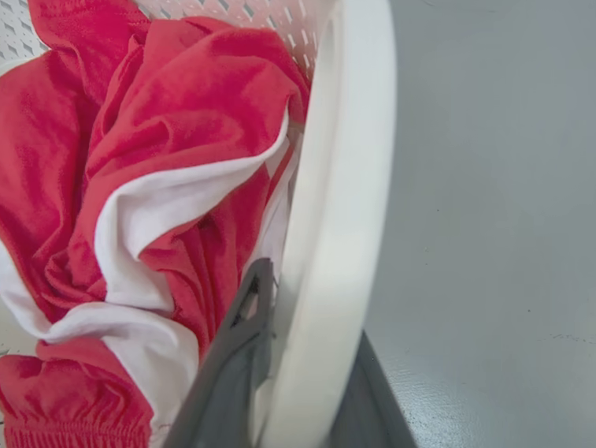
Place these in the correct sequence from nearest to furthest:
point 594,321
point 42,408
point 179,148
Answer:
point 179,148 → point 42,408 → point 594,321

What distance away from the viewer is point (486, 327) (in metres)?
0.195

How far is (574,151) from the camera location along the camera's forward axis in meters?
0.193

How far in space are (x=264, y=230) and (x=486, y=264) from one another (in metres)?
0.119

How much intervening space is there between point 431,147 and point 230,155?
0.133m

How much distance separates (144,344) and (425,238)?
144 mm

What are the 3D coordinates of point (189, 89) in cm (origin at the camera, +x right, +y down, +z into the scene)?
(-3.3, -4.1, 11.5)

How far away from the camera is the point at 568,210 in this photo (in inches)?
7.54

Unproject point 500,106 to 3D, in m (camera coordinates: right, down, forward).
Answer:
(0.106, -0.061, 0.201)

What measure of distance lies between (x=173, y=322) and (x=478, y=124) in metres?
0.177

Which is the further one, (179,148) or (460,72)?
(460,72)

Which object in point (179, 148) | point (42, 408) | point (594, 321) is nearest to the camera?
point (179, 148)

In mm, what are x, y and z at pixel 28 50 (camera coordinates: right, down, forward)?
(-170, -109, 228)

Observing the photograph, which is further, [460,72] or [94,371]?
[460,72]

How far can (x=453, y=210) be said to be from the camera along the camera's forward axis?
7.98 inches

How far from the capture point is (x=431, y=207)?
0.205 meters

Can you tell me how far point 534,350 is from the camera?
189 mm

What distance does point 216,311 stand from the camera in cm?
15.0

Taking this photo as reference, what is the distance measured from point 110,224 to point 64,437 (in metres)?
0.092

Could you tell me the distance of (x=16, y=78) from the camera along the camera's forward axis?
6.55 inches

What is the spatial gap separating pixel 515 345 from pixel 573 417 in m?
0.040

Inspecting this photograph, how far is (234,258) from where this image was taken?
14.7cm

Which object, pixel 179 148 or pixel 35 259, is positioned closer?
pixel 179 148
